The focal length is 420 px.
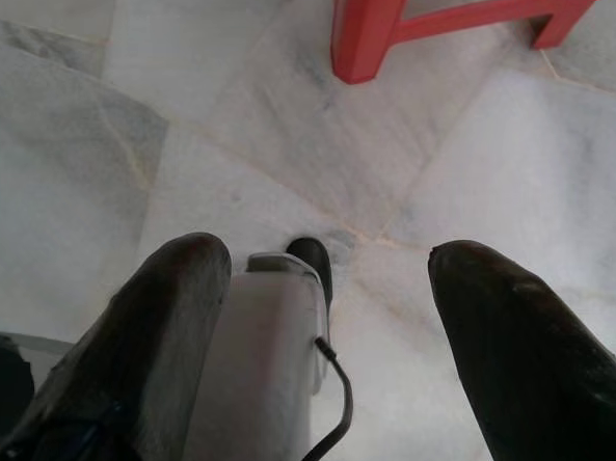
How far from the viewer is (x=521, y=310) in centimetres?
6.7

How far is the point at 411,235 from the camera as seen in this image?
0.625 meters

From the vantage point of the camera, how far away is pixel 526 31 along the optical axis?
60.1 centimetres

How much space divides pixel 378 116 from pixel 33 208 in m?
0.559

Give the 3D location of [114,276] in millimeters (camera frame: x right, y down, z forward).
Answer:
(-305, 73, 666)

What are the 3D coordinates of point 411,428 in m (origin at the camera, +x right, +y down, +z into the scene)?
(0.159, 0.303, 0.642)

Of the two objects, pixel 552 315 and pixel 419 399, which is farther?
pixel 419 399

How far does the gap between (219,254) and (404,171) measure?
553mm

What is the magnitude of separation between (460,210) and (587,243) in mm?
192

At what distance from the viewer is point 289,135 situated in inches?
24.87

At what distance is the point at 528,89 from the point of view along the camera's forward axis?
1.986 feet

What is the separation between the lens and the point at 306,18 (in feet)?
2.039

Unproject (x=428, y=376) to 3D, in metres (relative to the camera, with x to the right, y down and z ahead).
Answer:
(0.182, 0.221, 0.635)

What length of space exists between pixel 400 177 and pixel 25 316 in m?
0.637

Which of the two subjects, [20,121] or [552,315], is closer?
[552,315]

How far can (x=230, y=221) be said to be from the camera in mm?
645

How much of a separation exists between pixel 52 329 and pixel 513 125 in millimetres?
783

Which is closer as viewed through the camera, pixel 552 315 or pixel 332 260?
pixel 552 315

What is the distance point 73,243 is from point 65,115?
0.201 metres

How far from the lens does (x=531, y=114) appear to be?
607 mm

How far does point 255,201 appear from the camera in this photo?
2.101ft
